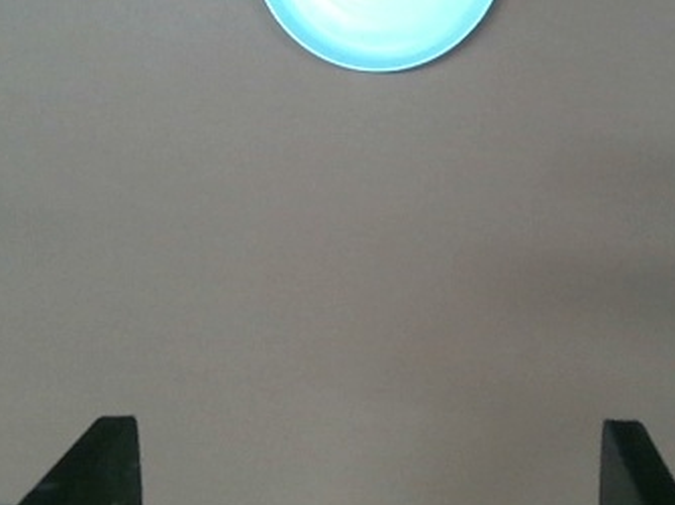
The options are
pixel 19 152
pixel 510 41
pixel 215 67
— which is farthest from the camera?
pixel 19 152

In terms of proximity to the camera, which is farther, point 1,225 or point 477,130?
point 1,225

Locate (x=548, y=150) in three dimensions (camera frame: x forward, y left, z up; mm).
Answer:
(573, -159, 76)

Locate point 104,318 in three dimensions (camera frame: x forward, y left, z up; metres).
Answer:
(0.667, 0.188, -0.052)

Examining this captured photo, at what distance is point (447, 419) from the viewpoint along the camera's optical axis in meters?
0.640

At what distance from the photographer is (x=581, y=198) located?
578mm

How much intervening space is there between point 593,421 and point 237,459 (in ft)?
0.958

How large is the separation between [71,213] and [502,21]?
371mm

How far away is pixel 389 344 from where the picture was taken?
2.075ft

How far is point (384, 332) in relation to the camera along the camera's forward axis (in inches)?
24.82

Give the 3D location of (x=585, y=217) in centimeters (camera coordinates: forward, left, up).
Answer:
(58.1, -18.8, 2.6)

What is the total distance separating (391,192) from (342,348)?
13.3 centimetres

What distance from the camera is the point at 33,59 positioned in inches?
24.50

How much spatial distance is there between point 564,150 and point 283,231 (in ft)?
0.740

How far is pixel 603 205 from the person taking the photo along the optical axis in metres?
0.577

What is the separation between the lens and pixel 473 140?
1.906ft

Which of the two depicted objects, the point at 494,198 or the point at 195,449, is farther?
the point at 195,449

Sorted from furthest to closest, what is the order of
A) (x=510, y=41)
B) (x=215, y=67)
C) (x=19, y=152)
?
(x=19, y=152) → (x=215, y=67) → (x=510, y=41)

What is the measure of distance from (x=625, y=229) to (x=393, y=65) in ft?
0.706

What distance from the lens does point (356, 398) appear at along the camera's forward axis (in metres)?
0.649

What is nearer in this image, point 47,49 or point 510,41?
point 510,41

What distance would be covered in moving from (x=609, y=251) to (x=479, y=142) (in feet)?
0.426

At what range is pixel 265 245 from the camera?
0.629 meters
